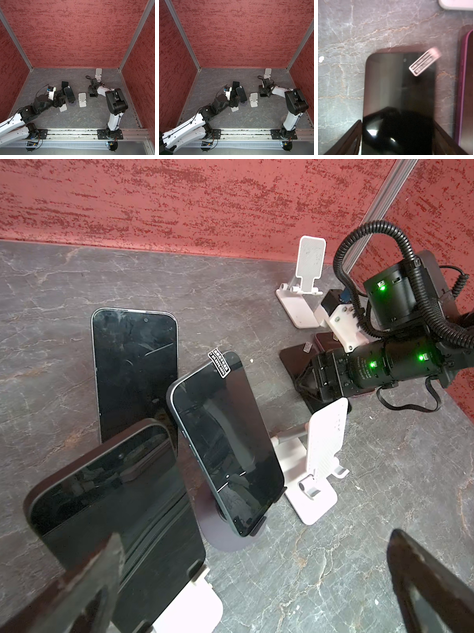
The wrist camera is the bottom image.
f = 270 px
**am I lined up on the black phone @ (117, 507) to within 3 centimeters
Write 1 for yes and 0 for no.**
0

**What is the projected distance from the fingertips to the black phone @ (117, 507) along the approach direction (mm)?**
45

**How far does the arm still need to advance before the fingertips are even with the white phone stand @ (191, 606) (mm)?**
79

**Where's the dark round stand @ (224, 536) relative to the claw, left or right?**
left

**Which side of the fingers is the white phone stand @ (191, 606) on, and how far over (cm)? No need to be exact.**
6 left

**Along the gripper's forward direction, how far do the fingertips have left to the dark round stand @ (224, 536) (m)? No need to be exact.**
0.13

